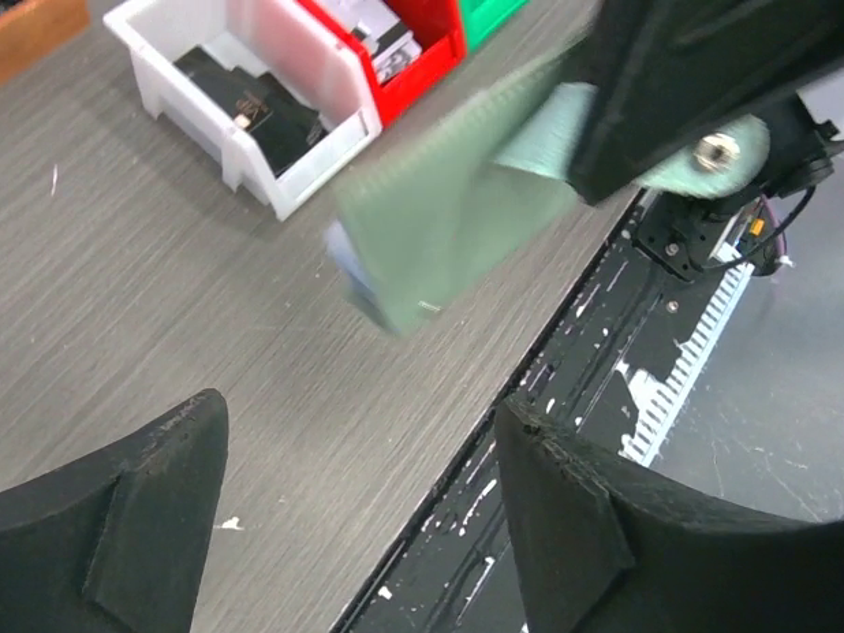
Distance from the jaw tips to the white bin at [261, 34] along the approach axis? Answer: 42.3 centimeters.
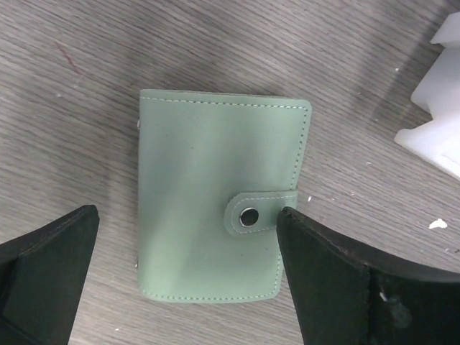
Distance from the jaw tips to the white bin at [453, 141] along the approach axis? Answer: 0.8 centimeters.
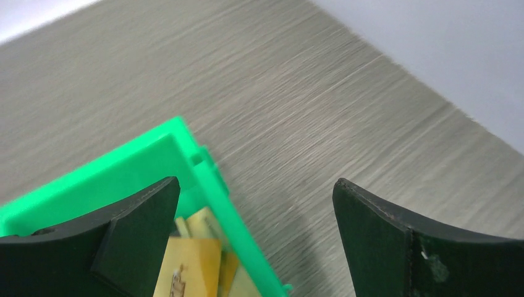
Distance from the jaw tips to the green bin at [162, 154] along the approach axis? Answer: 2.7 centimeters.
